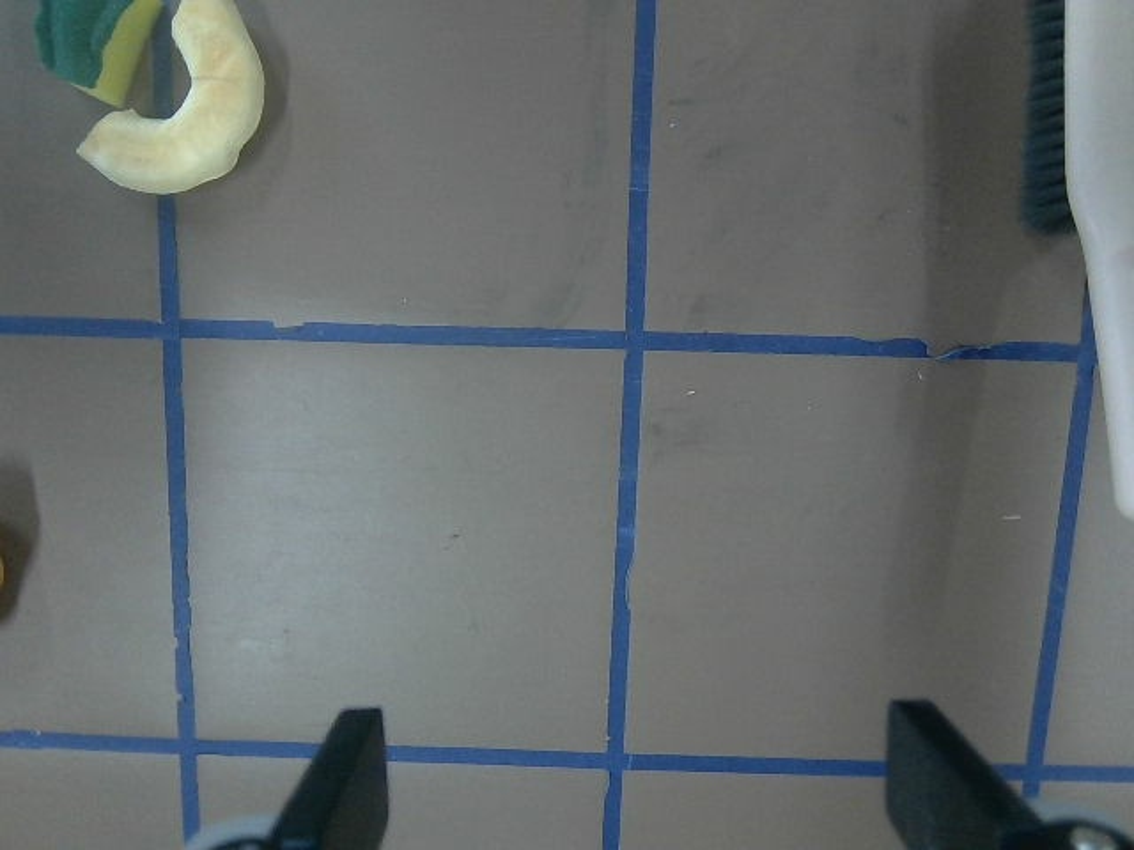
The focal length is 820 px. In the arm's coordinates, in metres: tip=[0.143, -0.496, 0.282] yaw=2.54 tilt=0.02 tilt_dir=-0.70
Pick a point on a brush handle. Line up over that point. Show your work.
Brush handle: pixel (1092, 186)
Where the gripper would land: (605, 484)
Error right in the picture ≈ 0.220 m
Error up in the picture ≈ 0.143 m
Picture right, in the arm's axes = (cos(yaw), sin(yaw)) = (cos(2.54), sin(2.54)) = (-0.824, 0.566)
Picture up, in the arm's axes = (-sin(yaw), cos(yaw)) = (-0.566, -0.824)
Move = error right × picture right + error up × picture up = 0.220 × (-0.824, 0.566) + 0.143 × (-0.566, -0.824) = (-0.262, 0.007) m
Goal = tip + move = (0.143, -0.496) + (-0.262, 0.007) = (-0.119, -0.489) m
Distance to move = √((-0.262)² + 0.007²) = 0.262 m
Already lined up (within 0.02 m)? 0.262 ≥ 0.02, so no
